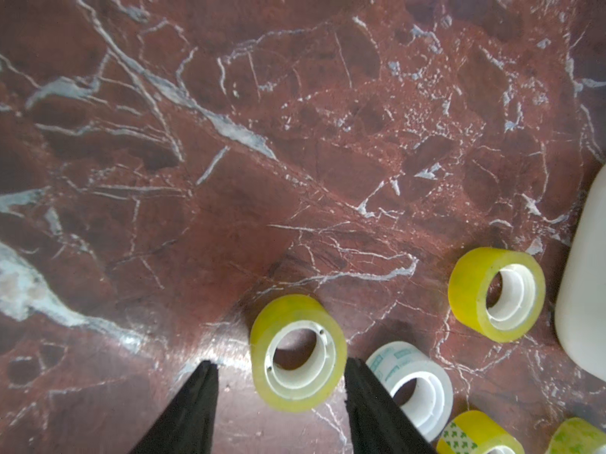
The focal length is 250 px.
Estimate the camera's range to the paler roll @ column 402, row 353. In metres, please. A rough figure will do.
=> Estimated at 0.15 m.
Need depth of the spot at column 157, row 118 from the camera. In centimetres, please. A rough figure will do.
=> The camera is 11 cm from the spot at column 157, row 118.
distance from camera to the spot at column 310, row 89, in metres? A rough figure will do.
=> It's 0.13 m away.
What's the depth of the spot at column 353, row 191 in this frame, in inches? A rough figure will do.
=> Around 5 in.
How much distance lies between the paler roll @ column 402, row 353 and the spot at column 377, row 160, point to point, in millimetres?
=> ~101 mm
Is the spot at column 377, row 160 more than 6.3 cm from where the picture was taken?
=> yes
